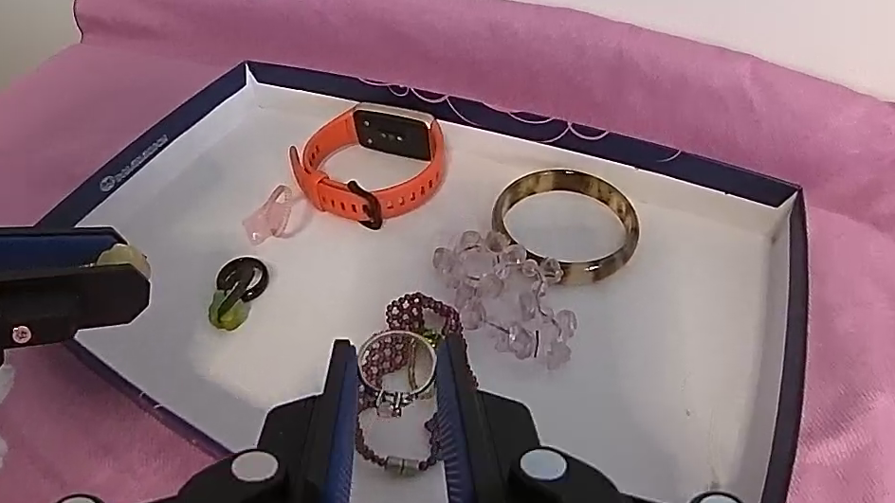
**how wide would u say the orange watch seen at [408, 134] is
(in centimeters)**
Around 6.8 cm across.

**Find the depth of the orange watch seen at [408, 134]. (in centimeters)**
About 27.3 cm from the camera.

